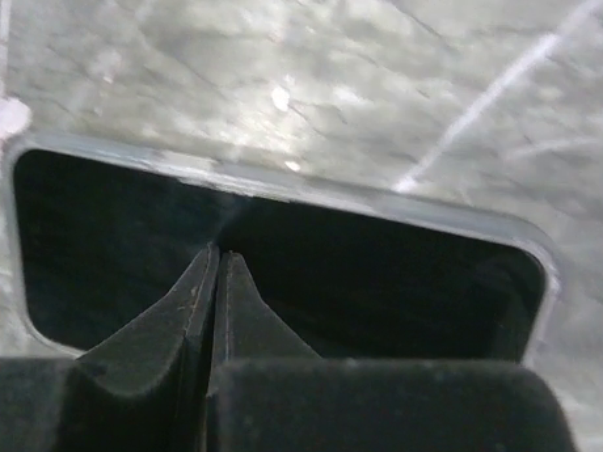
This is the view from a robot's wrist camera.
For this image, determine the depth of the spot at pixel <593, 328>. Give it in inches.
5.8 inches
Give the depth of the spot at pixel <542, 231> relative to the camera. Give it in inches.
5.5 inches
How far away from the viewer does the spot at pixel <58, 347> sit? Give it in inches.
7.6 inches
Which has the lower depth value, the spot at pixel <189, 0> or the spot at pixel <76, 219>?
The spot at pixel <189, 0>
